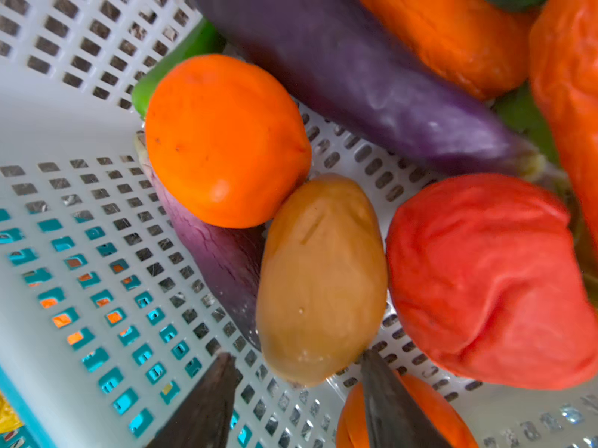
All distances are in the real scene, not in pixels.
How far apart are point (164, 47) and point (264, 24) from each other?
3.48 inches

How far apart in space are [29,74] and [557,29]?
0.213 metres

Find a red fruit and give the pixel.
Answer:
(484, 279)

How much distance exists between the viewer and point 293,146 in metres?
0.109

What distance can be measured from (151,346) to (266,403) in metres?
0.073

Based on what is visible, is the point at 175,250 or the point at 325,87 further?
the point at 175,250

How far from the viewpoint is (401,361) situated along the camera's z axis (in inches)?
6.23

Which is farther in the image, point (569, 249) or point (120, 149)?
point (120, 149)

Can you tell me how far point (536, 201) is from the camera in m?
0.076

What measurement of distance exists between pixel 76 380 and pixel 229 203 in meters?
0.095

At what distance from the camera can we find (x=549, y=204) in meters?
0.075

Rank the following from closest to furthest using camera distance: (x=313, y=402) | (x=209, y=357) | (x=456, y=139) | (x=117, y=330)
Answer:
1. (x=456, y=139)
2. (x=117, y=330)
3. (x=209, y=357)
4. (x=313, y=402)

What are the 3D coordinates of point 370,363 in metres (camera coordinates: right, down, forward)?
(0.024, 0.044, 0.086)

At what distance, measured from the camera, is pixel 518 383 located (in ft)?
0.265

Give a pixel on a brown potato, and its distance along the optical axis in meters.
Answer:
(322, 279), 0.084 meters

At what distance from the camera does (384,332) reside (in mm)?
158

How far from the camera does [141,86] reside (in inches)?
5.42

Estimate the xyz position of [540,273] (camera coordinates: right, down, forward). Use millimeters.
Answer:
(69, 13, 72)

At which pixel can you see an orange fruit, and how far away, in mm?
(225,139), 94 mm

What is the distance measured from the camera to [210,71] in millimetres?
97
